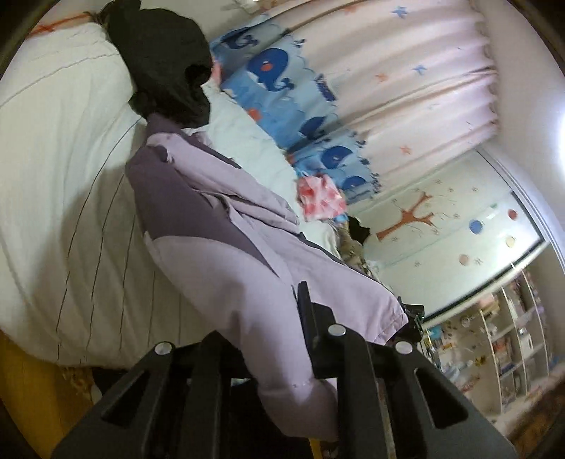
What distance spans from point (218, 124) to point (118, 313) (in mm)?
783

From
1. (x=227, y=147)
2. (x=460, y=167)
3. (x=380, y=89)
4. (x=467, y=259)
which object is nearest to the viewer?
(x=227, y=147)

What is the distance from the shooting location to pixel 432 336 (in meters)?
1.269

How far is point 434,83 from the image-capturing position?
92.3 centimetres

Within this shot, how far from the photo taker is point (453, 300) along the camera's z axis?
118.6 centimetres

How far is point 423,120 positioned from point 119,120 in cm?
166.0

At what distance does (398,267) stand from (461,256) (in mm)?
553

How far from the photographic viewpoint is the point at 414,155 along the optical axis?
140.3cm

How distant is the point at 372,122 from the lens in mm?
1124

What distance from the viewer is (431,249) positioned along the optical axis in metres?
1.451

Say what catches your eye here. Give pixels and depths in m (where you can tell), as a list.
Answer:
- pink cloth [317, 197]: 1.208 m
- black garment [162, 60]
- curtain [406, 88]: 0.984 m
- blue whale-print blanket [283, 92]: 0.995 m
- white striped bed [63, 169]

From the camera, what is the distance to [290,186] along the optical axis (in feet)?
3.691

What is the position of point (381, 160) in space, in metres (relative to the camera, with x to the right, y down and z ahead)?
(0.727, -0.557, 1.421)

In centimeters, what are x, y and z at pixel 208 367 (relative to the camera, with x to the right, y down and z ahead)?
(-2.4, 4.2, 5.8)

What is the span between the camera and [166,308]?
0.305 m

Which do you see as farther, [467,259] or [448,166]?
[448,166]

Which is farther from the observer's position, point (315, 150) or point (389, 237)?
point (389, 237)

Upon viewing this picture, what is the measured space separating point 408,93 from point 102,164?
1572 mm
